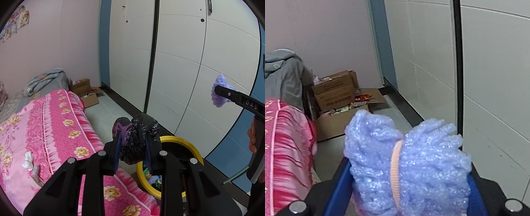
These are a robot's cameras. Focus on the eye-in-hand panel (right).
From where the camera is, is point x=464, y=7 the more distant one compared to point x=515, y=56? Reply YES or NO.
YES
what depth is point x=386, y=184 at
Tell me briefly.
Looks like 10 centimetres.
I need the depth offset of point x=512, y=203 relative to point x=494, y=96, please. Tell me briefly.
Around -57 centimetres, I think.
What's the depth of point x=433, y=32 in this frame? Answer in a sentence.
I'd estimate 87 centimetres.
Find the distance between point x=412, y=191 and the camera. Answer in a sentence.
The depth is 10 centimetres.
